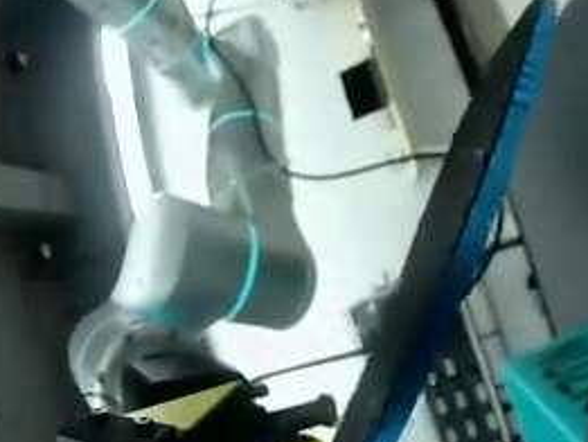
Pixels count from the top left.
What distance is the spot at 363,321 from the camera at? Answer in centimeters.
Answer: Roughly 285.9 centimeters.
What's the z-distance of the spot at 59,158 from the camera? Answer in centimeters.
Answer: Roughly 327.3 centimeters.
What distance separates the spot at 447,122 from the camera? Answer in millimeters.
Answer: Estimated at 3051 millimeters.
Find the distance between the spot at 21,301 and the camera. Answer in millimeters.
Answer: The camera is 2639 millimeters from the spot at 21,301.
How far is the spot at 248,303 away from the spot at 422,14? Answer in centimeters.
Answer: Close to 321.9 centimeters.
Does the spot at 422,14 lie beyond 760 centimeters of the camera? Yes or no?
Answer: no
